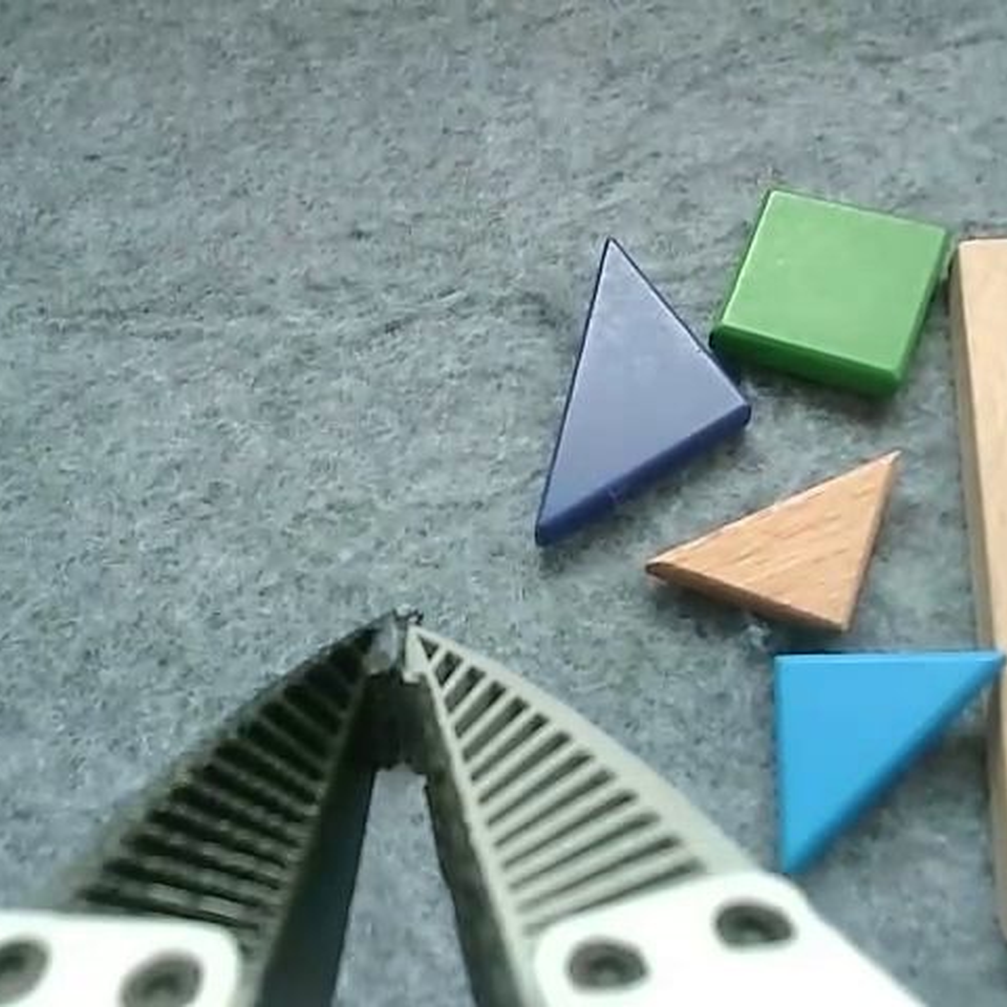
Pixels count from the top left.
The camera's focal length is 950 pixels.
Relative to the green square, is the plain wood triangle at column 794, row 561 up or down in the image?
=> down
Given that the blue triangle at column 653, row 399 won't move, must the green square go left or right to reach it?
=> left
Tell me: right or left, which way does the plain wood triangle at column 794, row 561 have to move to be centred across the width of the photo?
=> left
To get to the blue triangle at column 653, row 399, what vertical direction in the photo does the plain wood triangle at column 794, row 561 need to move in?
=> up
